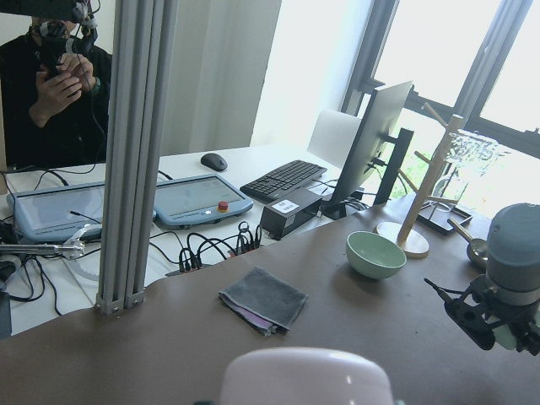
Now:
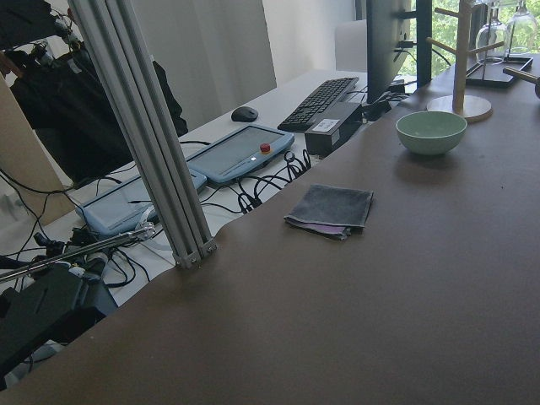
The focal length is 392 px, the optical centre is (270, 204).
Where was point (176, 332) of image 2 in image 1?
[70, 385]
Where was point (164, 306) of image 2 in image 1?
[67, 350]
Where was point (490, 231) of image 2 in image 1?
[396, 374]
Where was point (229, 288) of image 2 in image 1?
[141, 352]
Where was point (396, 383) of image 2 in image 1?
out of view
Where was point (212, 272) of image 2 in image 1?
[129, 327]
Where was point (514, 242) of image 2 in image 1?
[413, 392]
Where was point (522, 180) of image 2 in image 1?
[435, 332]
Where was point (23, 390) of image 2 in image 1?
out of view
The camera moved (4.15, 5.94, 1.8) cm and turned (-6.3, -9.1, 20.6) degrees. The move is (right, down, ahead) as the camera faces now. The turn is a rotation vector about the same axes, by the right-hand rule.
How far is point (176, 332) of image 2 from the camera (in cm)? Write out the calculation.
In image 1: (70, 385)
Lens distortion: small
With the camera's turn undone = (70, 385) rotated by (6.3, 9.1, -20.6) degrees = (209, 370)
Parallax in y = 370 - 332 = 38 px
Pixels from centre = 370 - 204 = 166 px
Depth = (focal length · move down - pixels from centre · move ahead) / parallax = (392 · 5.94 - 166 · 1.8) / 38 = (2328.48 - 298.8) / 38 = 2029.68 / 38 = 53.4 cm
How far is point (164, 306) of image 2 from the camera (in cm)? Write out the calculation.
In image 1: (67, 350)
Lens distortion: small
With the camera's turn undone = (67, 350) rotated by (6.3, 9.1, -20.6) degrees = (195, 342)
Parallax in y = 342 - 306 = 36 px
Pixels from centre = 342 - 204 = 138 px
Depth = (focal length · move down - pixels from centre · move ahead) / parallax = (392 · 5.94 - 138 · 1.8) / 36 = (2328.48 - 248.4) / 36 = 2080.08 / 36 = 57.8 cm
